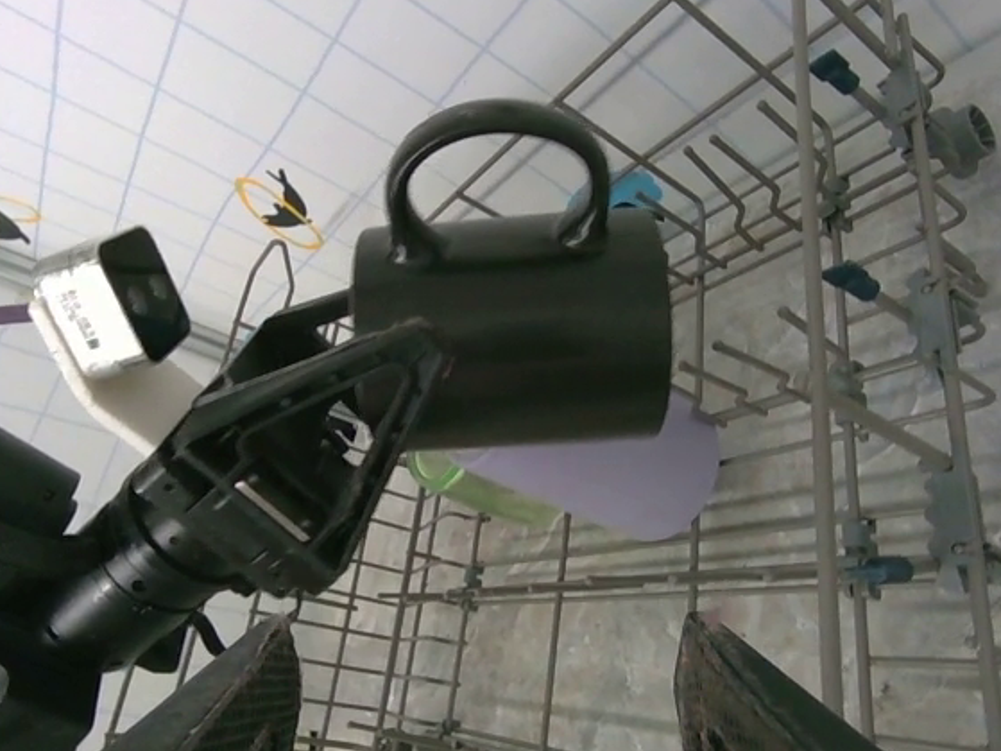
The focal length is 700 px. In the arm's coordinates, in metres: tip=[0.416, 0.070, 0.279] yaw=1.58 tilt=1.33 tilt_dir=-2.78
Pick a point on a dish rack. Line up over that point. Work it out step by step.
Dish rack: at (812, 208)
Where the gripper would land: right of the picture
Error right in the picture ≈ 0.030 m, after correcting for the viewing angle (in raw pixels, the point is left of the landing spot)
Error up in the picture ≈ 0.149 m
Picture right, in the arm's axes = (cos(yaw), sin(yaw)) = (cos(1.58), sin(1.58)) = (-0.009, 1.000)
Picture up, in the arm's axes = (-sin(yaw), cos(yaw)) = (-1.000, -0.009)
Move = error right × picture right + error up × picture up = 0.030 × (-0.009, 1.000) + 0.149 × (-1.000, -0.009) = (-0.149, 0.029) m
New position = tip + move = (0.416, 0.070) + (-0.149, 0.029) = (0.267, 0.099) m
Distance to move = √((-0.149)² + 0.029²) = 0.152 m
Lined up before moving (within 0.02 m)? 0.152 ≥ 0.02, so no
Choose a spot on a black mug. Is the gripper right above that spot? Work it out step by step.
Black mug: at (548, 305)
Where the gripper would land: right of the picture
Error right in the picture ≈ -0.028 m
Error up in the picture ≈ 0.121 m
Picture right, in the arm's axes = (cos(yaw), sin(yaw)) = (cos(1.58), sin(1.58)) = (-0.009, 1.000)
Picture up, in the arm's axes = (-sin(yaw), cos(yaw)) = (-1.000, -0.009)
Move = error right × picture right + error up × picture up = -0.028 × (-0.009, 1.000) + 0.121 × (-1.000, -0.009) = (-0.121, -0.029) m
New position = tip + move = (0.416, 0.070) + (-0.121, -0.029) = (0.295, 0.041) m
Distance to move = √((-0.121)² + (-0.029)²) = 0.124 m
Lined up (within 0.02 m)? 0.124 ≥ 0.02, so no
